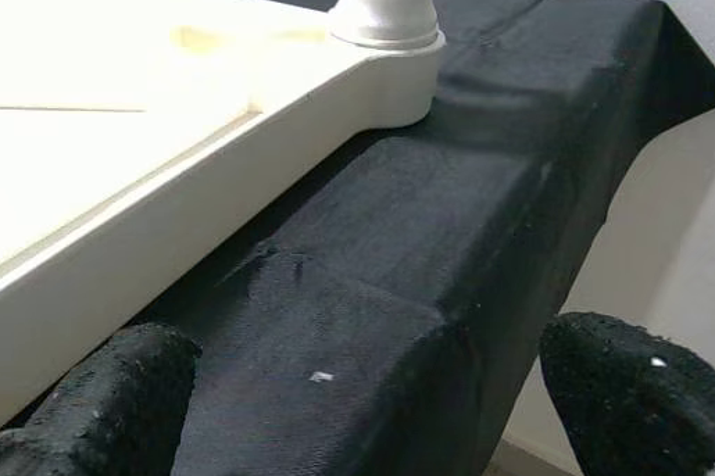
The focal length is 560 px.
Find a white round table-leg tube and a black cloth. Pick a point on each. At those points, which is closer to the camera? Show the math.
White round table-leg tube: at (385, 10), depth ≈ 24.3 cm
Black cloth: at (367, 322), depth ≈ 17.2 cm
Comparison: 17.2 < 24.3
Closer to the camera: black cloth
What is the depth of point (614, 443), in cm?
7.9
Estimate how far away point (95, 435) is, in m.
0.065
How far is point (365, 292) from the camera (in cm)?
18.3
